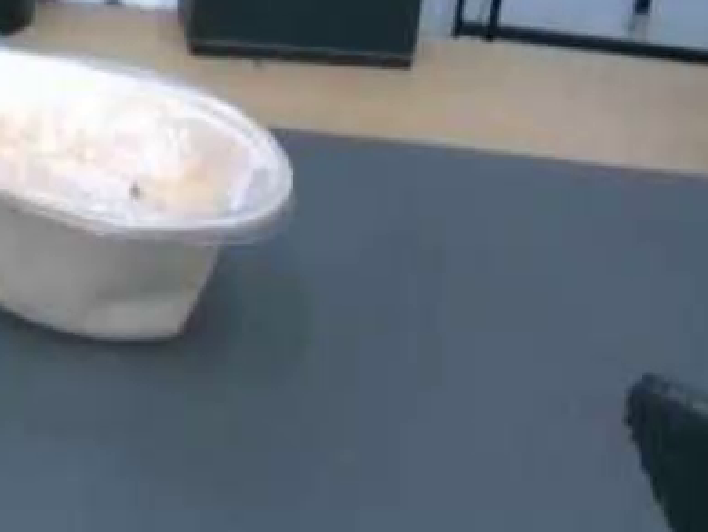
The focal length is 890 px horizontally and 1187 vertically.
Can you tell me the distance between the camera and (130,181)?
45.3 centimetres

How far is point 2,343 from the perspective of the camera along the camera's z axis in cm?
38.2

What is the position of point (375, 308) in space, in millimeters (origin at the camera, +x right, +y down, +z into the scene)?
(10, 18, 472)

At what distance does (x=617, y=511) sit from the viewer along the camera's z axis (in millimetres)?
383

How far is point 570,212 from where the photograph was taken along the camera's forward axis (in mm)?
618

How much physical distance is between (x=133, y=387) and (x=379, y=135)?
13.12 inches

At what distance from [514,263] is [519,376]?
106 mm

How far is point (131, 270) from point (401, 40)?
0.478 metres

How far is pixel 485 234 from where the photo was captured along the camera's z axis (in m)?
0.570

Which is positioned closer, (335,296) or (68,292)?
(68,292)

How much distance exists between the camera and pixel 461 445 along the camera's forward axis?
0.394m

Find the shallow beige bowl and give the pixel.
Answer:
(77,184)

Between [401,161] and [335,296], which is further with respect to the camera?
[401,161]

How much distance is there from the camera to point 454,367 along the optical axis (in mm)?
444

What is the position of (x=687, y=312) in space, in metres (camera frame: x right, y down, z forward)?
(0.181, 0.022, 0.538)

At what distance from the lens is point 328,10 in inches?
30.54

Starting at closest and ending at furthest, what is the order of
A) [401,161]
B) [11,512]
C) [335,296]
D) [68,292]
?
[11,512] → [68,292] → [335,296] → [401,161]

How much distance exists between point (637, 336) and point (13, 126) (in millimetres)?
341
